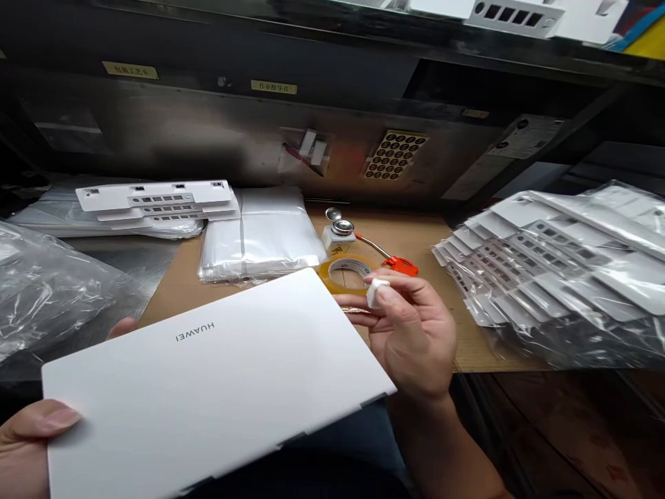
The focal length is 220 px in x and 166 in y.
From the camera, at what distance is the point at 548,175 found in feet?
2.419

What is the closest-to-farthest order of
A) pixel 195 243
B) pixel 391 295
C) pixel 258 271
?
pixel 391 295, pixel 258 271, pixel 195 243

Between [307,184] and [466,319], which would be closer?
[466,319]

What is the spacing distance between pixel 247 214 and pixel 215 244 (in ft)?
0.385

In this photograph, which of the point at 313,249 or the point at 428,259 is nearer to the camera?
the point at 313,249

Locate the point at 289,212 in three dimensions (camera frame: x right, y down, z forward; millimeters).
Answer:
(-98, -108, 480)

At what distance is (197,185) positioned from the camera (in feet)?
1.187

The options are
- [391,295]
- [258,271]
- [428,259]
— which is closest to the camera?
[391,295]

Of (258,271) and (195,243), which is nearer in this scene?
(258,271)

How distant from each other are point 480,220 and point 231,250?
43.6 cm

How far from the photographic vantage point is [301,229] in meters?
0.453

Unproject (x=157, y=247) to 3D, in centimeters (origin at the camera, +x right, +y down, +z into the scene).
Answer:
(-34.9, -0.6, 39.1)

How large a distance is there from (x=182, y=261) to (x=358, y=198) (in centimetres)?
48.4

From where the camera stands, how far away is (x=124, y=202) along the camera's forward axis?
31.7 cm

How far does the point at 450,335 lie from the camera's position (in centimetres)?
17.8

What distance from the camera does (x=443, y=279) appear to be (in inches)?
19.49

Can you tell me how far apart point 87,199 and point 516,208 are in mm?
657

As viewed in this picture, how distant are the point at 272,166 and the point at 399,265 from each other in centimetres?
43.7

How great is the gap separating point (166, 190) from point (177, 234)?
106 mm

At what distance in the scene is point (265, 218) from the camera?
1.470 ft

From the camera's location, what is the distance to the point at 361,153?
504mm

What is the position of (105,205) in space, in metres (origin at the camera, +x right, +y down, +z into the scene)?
(-0.367, -0.095, 0.307)

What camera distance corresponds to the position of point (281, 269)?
380mm
